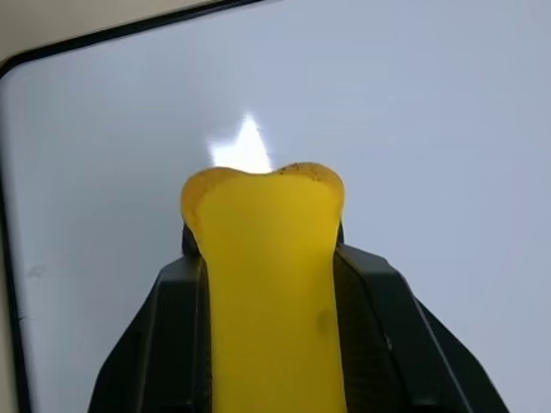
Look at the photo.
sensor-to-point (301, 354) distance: 8 centimeters
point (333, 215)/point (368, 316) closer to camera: point (368, 316)
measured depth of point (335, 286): 9 centimeters
